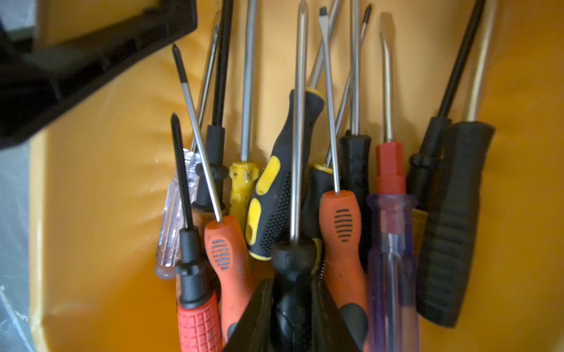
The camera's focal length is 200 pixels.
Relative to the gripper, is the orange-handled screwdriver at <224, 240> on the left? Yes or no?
yes
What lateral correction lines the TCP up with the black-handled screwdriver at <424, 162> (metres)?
right: 0.063 metres
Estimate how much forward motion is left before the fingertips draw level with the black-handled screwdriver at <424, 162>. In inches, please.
0.8 inches
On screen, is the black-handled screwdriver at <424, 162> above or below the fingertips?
above
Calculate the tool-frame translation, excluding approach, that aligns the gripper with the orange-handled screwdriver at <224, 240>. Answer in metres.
left: 0.029 metres, up: 0.022 metres
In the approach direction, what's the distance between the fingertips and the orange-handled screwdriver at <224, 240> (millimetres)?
7 millimetres
